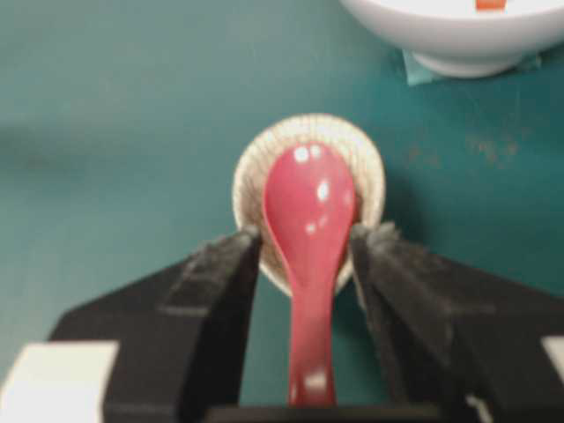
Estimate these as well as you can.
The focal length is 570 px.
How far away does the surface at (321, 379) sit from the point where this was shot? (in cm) 17.3 cm.
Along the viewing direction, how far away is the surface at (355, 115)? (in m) Its depth is about 0.287 m.
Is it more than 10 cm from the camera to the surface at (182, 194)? Yes
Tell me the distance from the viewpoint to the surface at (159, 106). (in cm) Maybe 31.8 cm.
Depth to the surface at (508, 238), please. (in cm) Roughly 23.2 cm from the viewpoint.
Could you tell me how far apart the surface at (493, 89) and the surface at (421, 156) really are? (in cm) Close to 5.4 cm.
